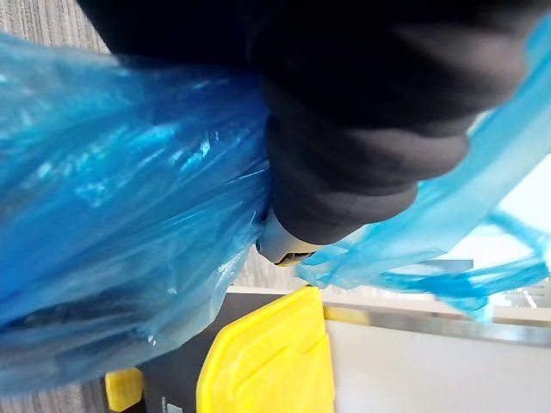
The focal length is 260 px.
What distance is there between the surface at (485, 130) and the surface at (22, 156)? Tell me briefly.
Answer: About 19.8 centimetres, straight-line.
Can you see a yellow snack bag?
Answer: No
closer to camera: the surface at (132, 107) or the surface at (221, 362)? Tell me briefly.
Answer: The surface at (132, 107) is closest.
